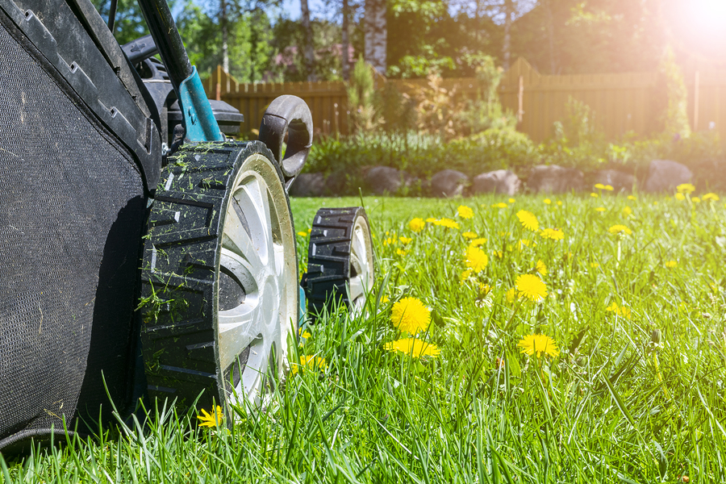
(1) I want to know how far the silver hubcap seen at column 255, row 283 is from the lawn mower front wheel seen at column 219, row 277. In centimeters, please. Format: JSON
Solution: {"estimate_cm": 4.2}
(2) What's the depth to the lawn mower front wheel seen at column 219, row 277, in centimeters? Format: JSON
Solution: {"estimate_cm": 63.0}
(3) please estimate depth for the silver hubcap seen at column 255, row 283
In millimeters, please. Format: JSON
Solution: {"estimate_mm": 661}
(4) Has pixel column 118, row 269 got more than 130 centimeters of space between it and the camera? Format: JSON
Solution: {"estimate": false}
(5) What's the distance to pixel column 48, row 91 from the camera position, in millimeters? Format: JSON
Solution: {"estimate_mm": 605}
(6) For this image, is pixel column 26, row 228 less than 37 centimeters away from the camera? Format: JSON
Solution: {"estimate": false}
